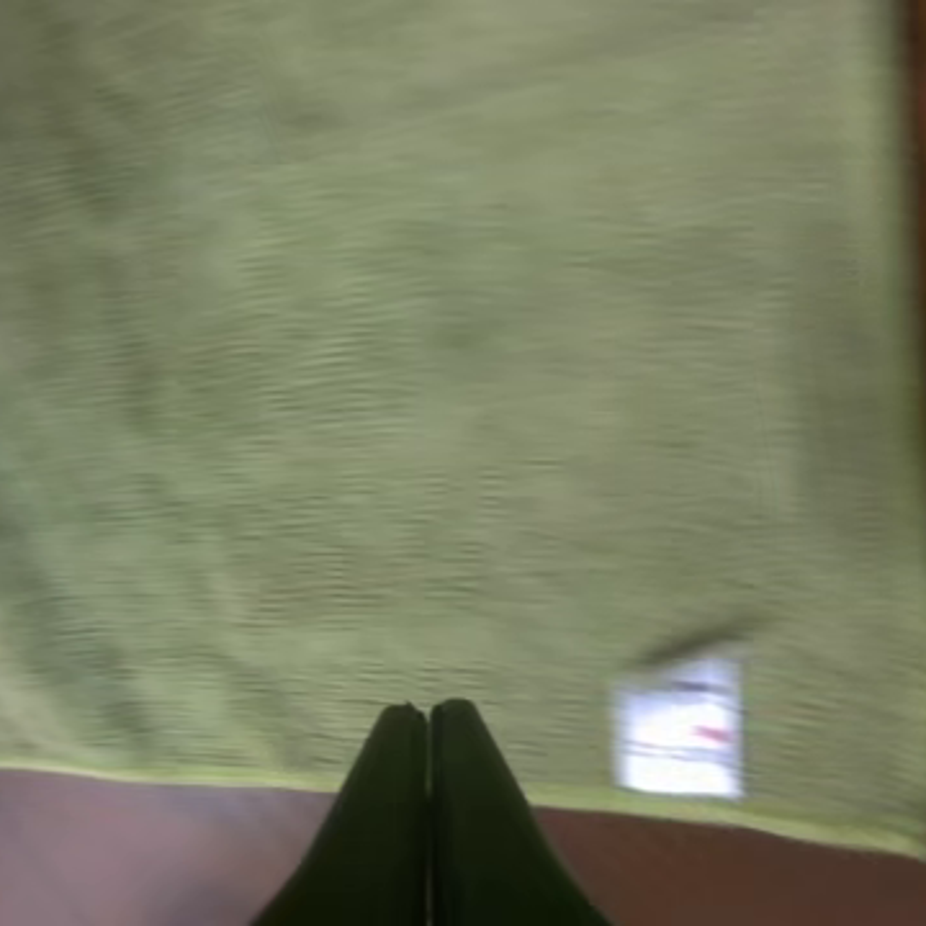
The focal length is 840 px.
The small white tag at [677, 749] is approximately 2.4 cm in width.
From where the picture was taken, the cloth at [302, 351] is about 17.8 cm away.
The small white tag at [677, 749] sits 17.2 cm from the camera.
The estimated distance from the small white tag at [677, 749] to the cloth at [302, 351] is 11.4 cm.
